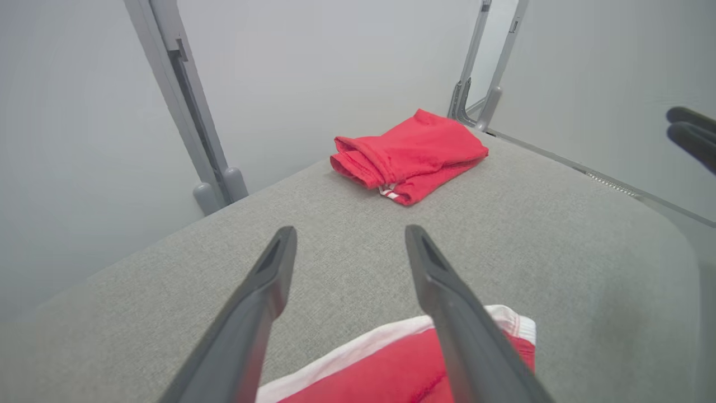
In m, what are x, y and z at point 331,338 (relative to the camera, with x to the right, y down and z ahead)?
(-0.021, 0.101, 0.222)

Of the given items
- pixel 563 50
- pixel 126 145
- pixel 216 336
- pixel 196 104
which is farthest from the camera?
pixel 563 50

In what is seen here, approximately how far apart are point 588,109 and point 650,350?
2.981ft

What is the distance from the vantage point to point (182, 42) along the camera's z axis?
0.438 metres

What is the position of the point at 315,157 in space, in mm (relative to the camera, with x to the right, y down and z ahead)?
(-120, -162, 790)

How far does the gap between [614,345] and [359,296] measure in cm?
23.4

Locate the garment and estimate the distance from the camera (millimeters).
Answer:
[391,375], 168 millimeters

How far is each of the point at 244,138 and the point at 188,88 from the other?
0.148 metres

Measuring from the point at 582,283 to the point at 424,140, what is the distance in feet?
0.832

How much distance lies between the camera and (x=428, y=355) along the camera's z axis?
0.181 meters

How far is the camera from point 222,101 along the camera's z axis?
1.744 ft

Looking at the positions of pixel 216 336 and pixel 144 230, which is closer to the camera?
pixel 216 336

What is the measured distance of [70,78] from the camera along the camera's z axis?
14.08 inches

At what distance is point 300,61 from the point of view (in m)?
0.601

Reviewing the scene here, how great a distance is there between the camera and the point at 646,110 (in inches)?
29.61

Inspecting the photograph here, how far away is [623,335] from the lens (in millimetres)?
242

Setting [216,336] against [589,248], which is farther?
[589,248]

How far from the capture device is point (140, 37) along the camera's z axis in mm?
393
